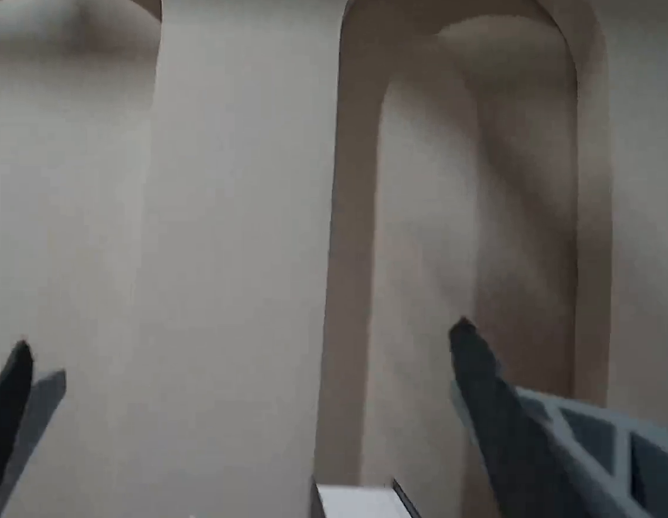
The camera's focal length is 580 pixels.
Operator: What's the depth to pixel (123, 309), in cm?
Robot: 159.8
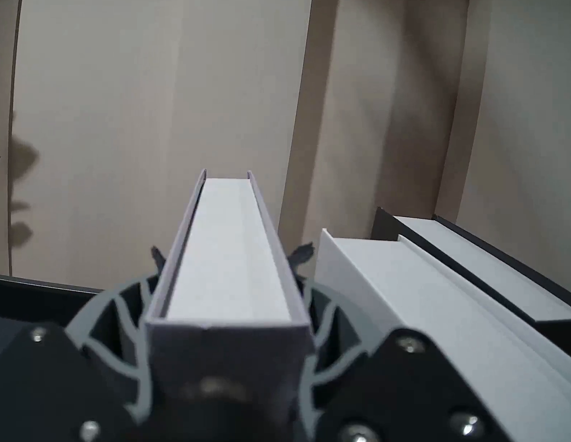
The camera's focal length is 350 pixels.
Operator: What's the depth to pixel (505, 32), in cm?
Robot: 141.0
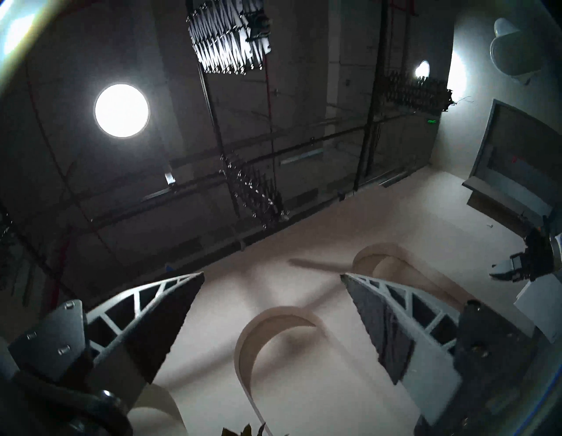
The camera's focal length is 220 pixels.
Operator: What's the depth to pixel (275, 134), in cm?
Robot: 218.4
